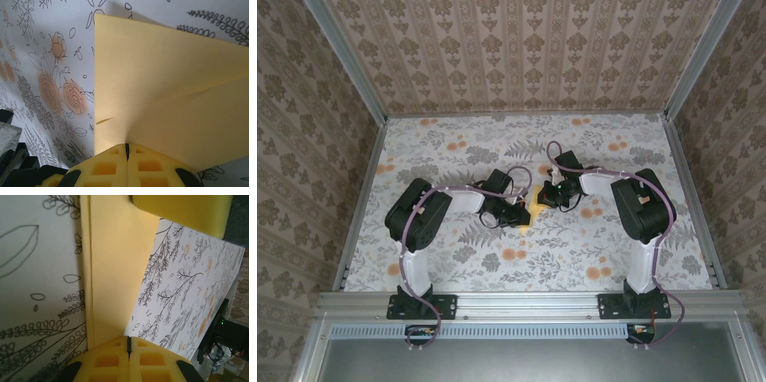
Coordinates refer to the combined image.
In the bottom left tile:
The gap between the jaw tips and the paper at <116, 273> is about 4.7 cm.
